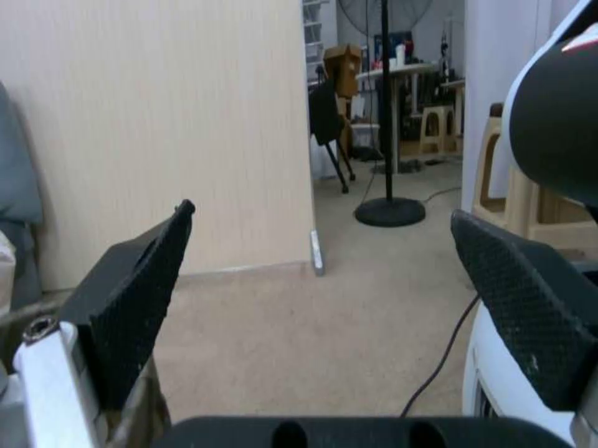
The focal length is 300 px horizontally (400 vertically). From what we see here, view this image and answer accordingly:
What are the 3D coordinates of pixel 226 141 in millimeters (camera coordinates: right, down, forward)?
(-294, -248, 1208)

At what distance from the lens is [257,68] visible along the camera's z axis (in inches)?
45.84

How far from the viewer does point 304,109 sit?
1200mm

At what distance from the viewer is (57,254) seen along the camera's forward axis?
1263mm

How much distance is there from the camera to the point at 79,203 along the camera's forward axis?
4.028ft

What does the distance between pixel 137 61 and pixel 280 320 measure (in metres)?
0.91

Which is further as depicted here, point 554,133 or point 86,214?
point 86,214

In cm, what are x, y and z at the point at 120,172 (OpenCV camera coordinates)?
(-72.4, -15.9, 121.3)

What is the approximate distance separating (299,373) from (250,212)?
2.052 feet

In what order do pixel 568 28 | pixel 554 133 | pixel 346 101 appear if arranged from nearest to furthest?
pixel 554 133, pixel 568 28, pixel 346 101

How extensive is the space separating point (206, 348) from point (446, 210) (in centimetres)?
142.5

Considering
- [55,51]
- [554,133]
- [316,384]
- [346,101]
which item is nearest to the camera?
[554,133]

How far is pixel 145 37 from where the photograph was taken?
1.13 meters

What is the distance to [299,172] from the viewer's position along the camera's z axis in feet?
4.08

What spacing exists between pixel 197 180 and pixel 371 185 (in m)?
1.50

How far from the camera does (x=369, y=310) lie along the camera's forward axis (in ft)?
3.17

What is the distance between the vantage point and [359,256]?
130.6 centimetres

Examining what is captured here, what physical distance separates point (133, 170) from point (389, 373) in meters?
1.10

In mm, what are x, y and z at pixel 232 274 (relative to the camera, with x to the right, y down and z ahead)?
(-286, 158, 1275)

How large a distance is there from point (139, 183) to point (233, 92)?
1.559 ft

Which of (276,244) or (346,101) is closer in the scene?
(276,244)

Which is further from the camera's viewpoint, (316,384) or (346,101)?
(346,101)

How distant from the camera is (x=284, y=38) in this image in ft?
3.77
